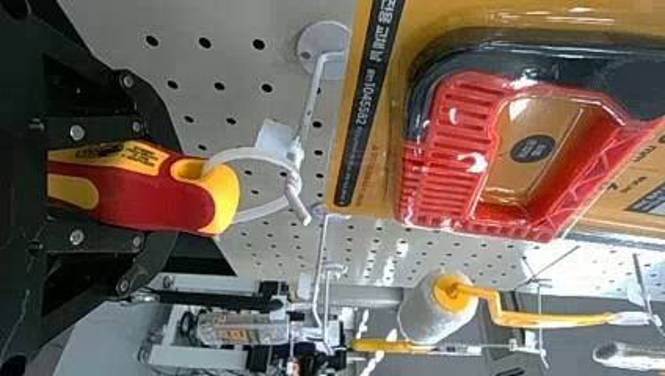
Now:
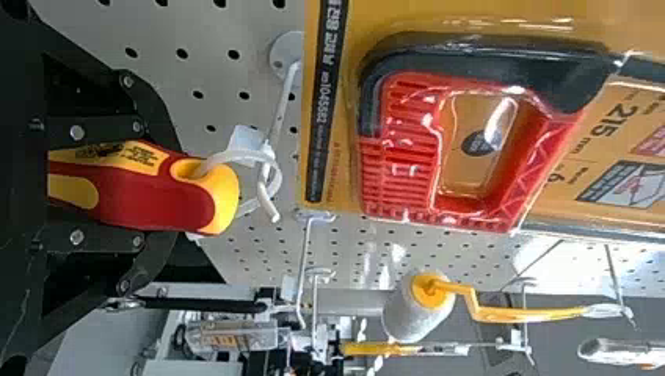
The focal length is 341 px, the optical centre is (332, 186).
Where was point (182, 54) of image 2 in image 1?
[205, 43]
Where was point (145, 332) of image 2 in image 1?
[152, 318]
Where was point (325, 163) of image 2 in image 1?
[359, 166]
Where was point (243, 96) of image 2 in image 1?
[266, 88]
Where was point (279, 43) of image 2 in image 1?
[309, 32]
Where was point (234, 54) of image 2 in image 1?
[259, 43]
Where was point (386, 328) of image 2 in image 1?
[403, 328]
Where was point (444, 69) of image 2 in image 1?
[511, 70]
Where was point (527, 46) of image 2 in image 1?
[612, 45]
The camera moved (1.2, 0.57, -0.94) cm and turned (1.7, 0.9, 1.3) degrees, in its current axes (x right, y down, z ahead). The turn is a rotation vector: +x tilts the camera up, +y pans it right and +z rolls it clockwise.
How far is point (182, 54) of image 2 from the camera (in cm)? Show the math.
Same point in image 1: (205, 43)
Lens distortion: small
Without the rotation = (205, 43) rotated by (-1.7, -0.9, -1.3) degrees = (197, 57)
Shift in x = 197 - 182 = 15 px
Pixels from centre = 197 - 332 = -135 px
Depth = (focal length × move right - pixels from centre × move ahead) / shift = (341 × 1.2 - (-135) × (-0.94)) / 15 = (409.2 - 126.9) / 15 = 282.3 / 15 = 18.8 cm
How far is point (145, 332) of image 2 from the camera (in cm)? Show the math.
Same point in image 1: (152, 318)
Lens distortion: small
Without the rotation = (152, 318) rotated by (-1.7, -0.9, -1.3) degrees = (146, 335)
Shift in y = 335 - 332 = 3 px, too small to triangulate
Estimated depth ≈ 153.4 cm
